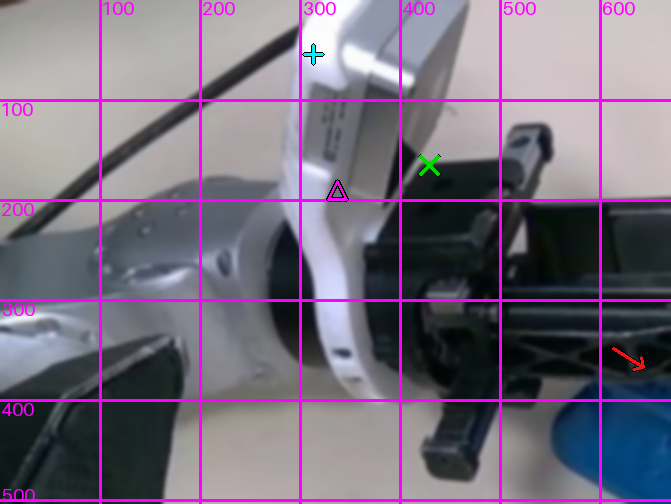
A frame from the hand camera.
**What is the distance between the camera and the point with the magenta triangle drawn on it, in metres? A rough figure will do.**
0.21 meters.

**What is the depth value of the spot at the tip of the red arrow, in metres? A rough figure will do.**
0.21 meters.

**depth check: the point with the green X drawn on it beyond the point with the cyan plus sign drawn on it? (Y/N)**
Y.

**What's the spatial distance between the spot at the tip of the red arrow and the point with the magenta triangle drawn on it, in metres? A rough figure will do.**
0.08 meters.

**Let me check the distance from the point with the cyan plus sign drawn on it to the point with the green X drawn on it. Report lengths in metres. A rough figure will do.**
0.07 meters.

